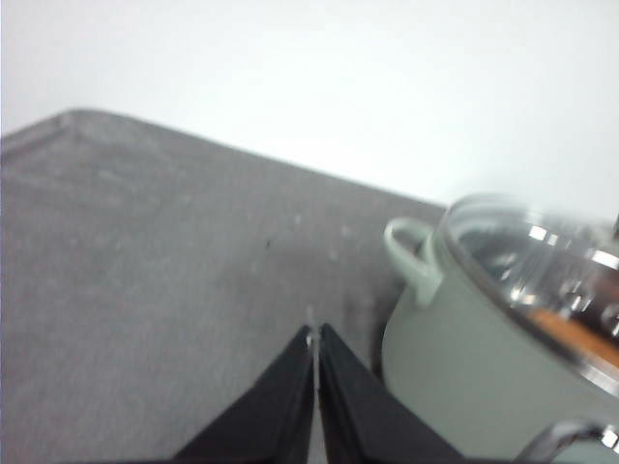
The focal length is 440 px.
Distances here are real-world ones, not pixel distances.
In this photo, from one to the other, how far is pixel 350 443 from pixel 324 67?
679 mm

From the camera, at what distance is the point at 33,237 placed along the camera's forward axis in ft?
1.29

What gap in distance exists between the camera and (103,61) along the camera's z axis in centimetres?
69.6

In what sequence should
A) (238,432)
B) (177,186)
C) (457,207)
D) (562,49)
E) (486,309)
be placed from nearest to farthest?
1. (238,432)
2. (486,309)
3. (457,207)
4. (177,186)
5. (562,49)

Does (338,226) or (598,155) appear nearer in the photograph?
(338,226)

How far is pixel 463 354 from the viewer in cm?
25.6

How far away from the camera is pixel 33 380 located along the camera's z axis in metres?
0.27

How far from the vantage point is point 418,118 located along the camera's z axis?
719 mm

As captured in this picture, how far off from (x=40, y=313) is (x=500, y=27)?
665 millimetres

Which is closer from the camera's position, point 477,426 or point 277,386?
point 277,386

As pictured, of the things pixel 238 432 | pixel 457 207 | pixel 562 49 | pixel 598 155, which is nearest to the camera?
pixel 238 432

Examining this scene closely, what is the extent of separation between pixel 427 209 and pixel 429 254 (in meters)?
0.47

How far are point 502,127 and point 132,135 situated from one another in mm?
583

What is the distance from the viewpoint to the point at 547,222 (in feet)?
1.29

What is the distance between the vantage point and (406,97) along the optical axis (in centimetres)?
70.0

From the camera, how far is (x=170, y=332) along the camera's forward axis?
34.2cm

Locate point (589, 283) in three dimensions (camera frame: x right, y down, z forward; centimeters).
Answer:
(23.0, 4.5, 38.0)

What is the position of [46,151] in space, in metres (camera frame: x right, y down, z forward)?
(-0.339, -0.099, 0.545)

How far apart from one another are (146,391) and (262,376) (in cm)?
24.7

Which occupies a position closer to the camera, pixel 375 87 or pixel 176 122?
pixel 375 87

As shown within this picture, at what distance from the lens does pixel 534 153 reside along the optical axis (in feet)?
2.44

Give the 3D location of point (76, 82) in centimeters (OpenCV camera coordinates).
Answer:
(-39.5, -24.0, 71.1)

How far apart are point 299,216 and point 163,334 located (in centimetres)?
28.7
